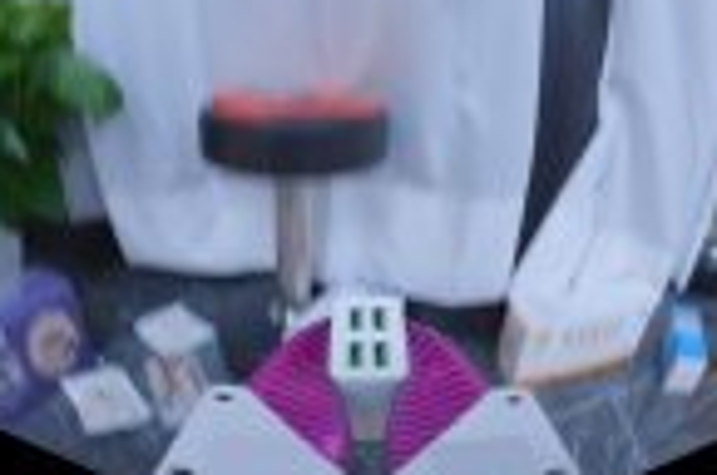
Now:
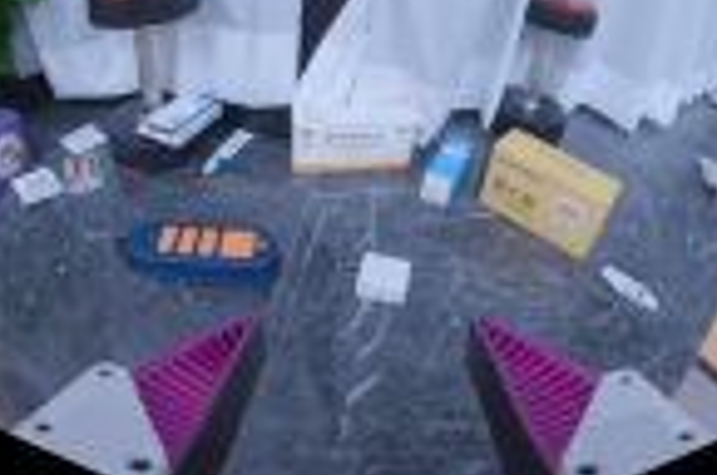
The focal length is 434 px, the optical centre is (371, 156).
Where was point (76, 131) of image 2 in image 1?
[161, 312]
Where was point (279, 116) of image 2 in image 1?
[480, 310]
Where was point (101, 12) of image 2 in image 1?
[228, 147]
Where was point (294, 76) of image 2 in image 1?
[512, 259]
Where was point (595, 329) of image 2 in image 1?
out of view
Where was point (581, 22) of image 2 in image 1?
out of view
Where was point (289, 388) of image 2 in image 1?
out of view
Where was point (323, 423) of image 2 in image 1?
out of view
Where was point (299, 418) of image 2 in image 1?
out of view
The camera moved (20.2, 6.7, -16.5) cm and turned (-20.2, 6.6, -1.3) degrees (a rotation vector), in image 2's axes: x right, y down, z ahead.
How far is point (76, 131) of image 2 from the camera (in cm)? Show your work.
Match in image 1: (161, 312)
Lens distortion: too large to triangulate
Estimated depth ≈ 62.5 cm
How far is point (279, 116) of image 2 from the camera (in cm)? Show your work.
Match in image 1: (480, 310)
Lens distortion: too large to triangulate
Estimated depth ≈ 64.5 cm
